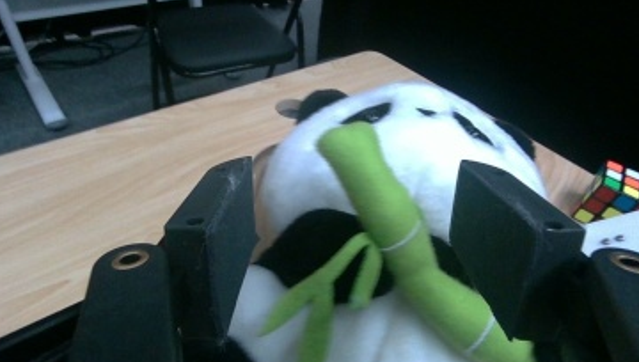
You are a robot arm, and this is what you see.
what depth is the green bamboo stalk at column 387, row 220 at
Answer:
approximately 11.9 centimeters
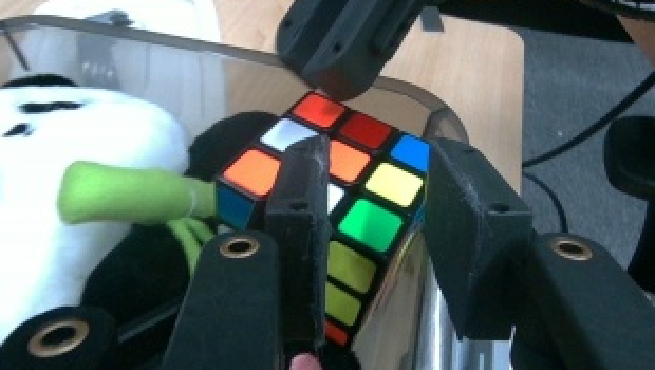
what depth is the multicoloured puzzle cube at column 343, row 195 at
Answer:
approximately 13.9 centimeters
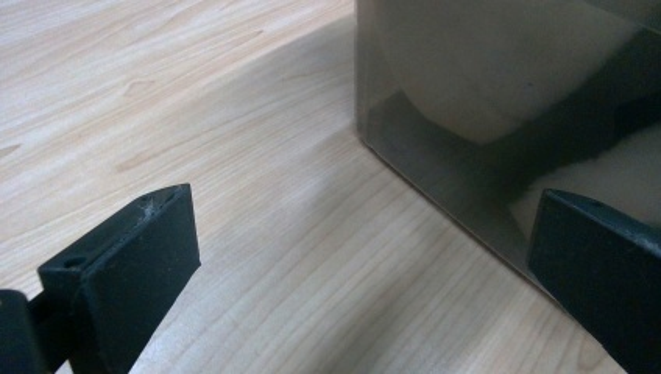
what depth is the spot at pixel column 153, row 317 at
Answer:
approximately 7.2 centimeters
